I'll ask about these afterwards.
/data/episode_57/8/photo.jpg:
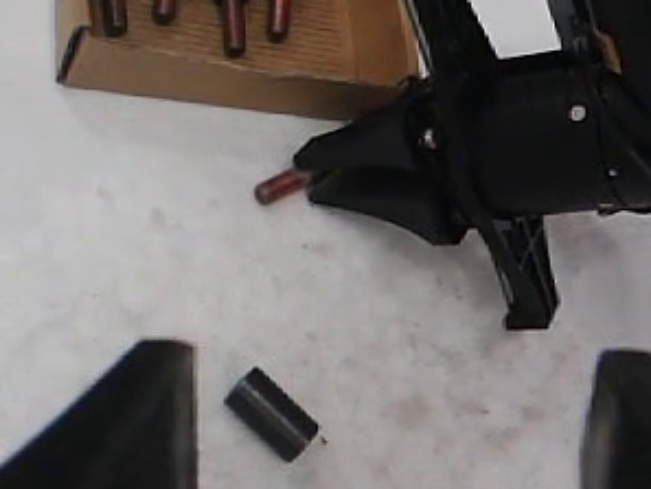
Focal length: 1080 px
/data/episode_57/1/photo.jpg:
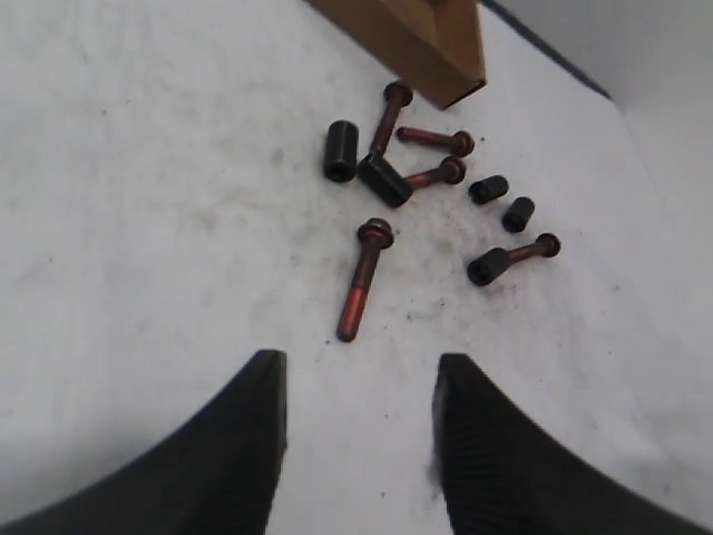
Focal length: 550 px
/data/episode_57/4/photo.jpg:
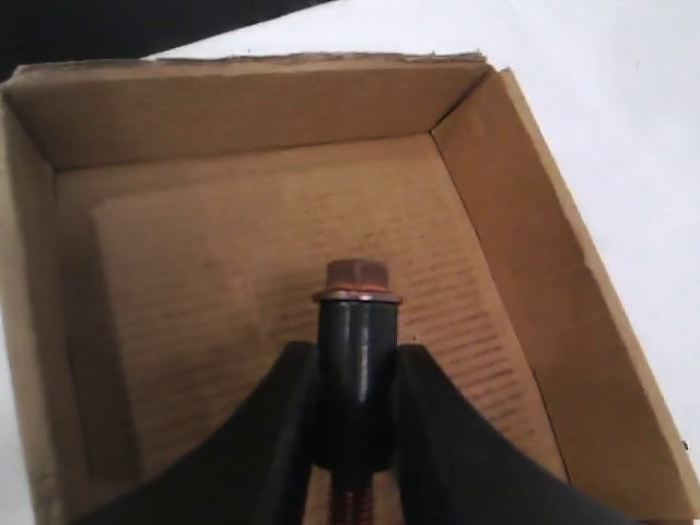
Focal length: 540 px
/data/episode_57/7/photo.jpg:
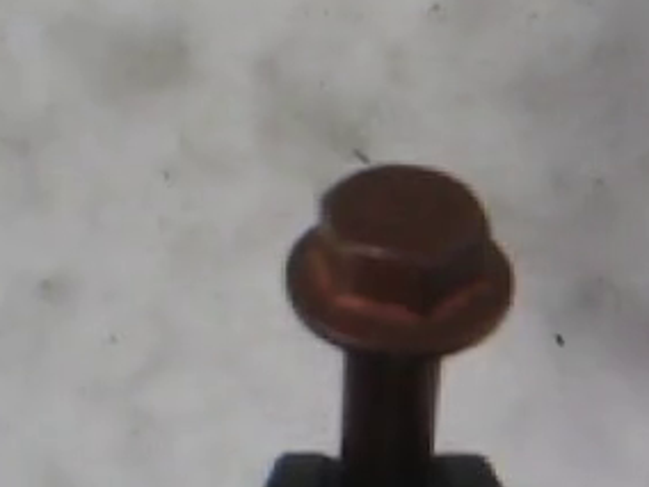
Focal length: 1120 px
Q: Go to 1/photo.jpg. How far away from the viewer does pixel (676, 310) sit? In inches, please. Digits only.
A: 24.4
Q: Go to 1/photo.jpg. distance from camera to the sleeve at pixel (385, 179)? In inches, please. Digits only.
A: 12.6
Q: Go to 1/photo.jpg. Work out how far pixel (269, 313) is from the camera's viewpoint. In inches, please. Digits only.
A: 9.3
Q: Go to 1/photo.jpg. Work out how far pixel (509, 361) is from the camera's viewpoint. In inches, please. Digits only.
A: 13.7
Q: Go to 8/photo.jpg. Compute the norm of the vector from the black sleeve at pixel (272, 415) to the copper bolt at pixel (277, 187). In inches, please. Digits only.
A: 4.0
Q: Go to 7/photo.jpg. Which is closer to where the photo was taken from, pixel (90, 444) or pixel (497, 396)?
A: pixel (497, 396)
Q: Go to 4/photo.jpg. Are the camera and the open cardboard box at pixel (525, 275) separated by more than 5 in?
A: Yes.
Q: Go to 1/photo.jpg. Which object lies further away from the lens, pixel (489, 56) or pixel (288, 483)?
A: pixel (489, 56)
